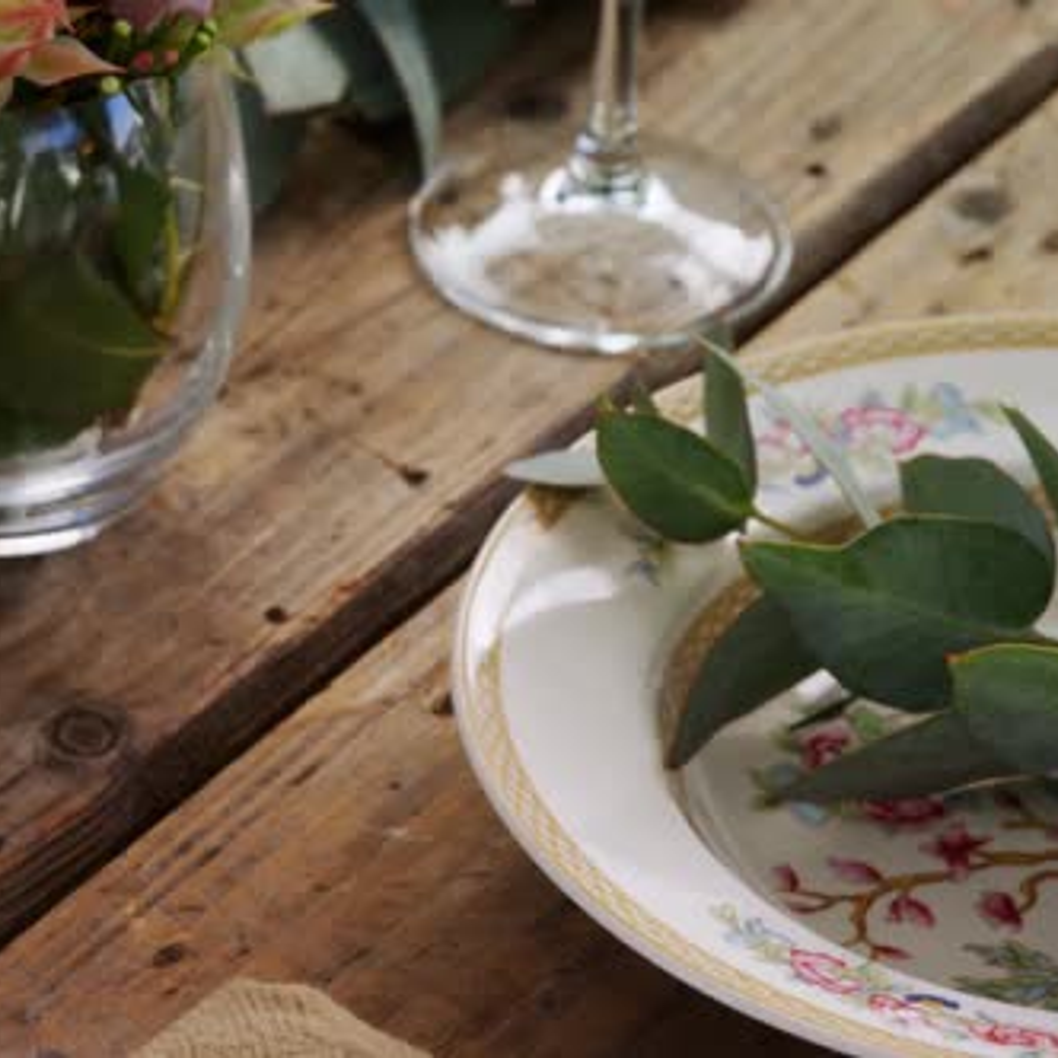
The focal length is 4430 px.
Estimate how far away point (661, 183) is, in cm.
96.6
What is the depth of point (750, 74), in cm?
100.2
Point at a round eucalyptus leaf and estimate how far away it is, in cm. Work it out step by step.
Position in the image: (906, 600)
Edge pixels: (782, 607), (1050, 591)
Size in pixels = √((1050 − 782)² + (607 − 591)²) = 268 px
Real size ≈ 4.4 cm
Depth = focal length × real size ÷ size in pixels = 4430 × 4.4 ÷ 268 = 72.7 cm
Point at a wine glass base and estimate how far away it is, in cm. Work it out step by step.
Position in the image: (600, 250)
Edge pixels: (412, 243), (791, 256)
Size in pixels = √((791 − 412)² + (256 − 243)²) = 379 px
Real size ≈ 8.1 cm
Depth = focal length × real size ÷ size in pixels = 4430 × 8.1 ÷ 379 = 94.7 cm
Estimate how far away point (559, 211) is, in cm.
96.3
